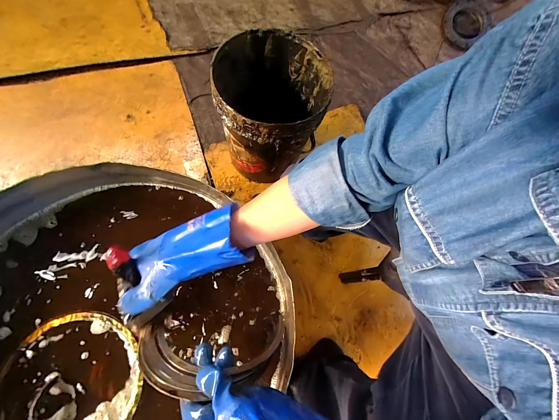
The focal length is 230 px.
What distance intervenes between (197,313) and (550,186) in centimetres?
46.6

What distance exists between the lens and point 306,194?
11.58 inches

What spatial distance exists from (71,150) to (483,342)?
3.688ft

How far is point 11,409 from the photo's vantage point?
360mm

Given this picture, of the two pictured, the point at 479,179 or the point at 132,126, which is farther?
the point at 132,126

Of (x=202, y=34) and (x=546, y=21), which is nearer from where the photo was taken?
(x=546, y=21)

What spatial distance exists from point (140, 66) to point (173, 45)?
0.509 ft

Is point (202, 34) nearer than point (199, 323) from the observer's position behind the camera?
No

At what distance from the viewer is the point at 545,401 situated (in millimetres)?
183

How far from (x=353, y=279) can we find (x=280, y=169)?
40.2 cm

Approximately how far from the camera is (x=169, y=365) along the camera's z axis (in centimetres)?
33.0

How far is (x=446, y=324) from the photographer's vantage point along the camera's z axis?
286 millimetres

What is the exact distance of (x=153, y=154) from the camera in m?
0.82

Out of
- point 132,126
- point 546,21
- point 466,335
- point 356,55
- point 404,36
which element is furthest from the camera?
point 404,36

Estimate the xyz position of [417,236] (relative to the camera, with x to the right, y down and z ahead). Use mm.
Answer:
(143, 27, 244)

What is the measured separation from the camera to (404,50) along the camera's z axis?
1014 mm

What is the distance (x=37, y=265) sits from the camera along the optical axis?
1.389 feet

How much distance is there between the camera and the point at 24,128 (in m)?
0.83

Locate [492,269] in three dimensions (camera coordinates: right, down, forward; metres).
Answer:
(0.187, 0.053, 0.206)

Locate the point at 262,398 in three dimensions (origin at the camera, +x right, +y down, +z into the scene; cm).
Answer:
(-2.0, 22.8, 28.4)

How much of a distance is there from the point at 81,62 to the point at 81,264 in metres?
0.93

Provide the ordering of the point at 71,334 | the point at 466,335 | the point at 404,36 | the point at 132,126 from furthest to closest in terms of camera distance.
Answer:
the point at 404,36
the point at 132,126
the point at 71,334
the point at 466,335

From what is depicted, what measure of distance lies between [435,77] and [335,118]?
0.69 meters
